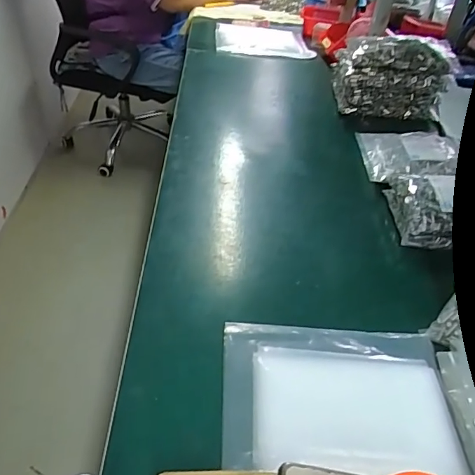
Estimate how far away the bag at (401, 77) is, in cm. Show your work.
Edge pixels: (332, 70), (454, 70)
Actual size ≈ 26.9 cm
Apparent size = 454 − 332 = 122 px
Focal length ≈ 460 px
Distance from the camera = focal length × actual size / apparent size = 460 × 26.9 / 122 = 101.4 cm
